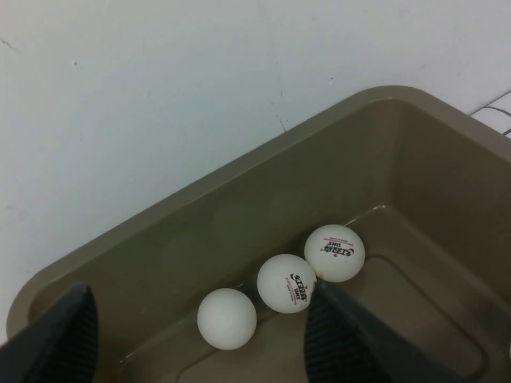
<question>How much distance separates the camera from the table tennis ball near (227, 314)? In cm, please. A rough figure will do.</question>
<answer>about 30 cm</answer>
<question>Can the hand, opened 6 cm, get around the table tennis ball near (227, 314)?</question>
<answer>yep</answer>
